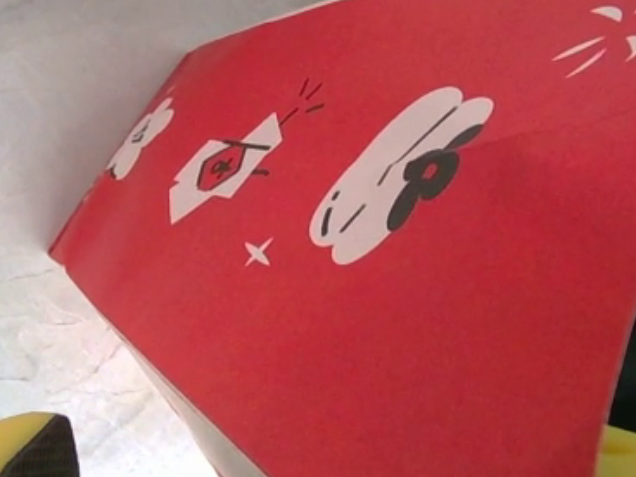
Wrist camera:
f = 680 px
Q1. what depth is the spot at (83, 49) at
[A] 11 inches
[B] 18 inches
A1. [A] 11 inches

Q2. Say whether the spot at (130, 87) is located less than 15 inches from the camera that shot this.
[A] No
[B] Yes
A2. [B] Yes

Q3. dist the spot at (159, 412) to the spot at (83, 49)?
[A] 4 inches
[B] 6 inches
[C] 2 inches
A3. [B] 6 inches

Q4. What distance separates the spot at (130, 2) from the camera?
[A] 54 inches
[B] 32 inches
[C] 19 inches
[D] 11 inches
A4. [D] 11 inches

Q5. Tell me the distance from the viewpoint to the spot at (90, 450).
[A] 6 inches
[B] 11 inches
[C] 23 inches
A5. [B] 11 inches

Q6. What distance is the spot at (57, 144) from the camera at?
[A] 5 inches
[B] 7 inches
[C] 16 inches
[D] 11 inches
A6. [D] 11 inches

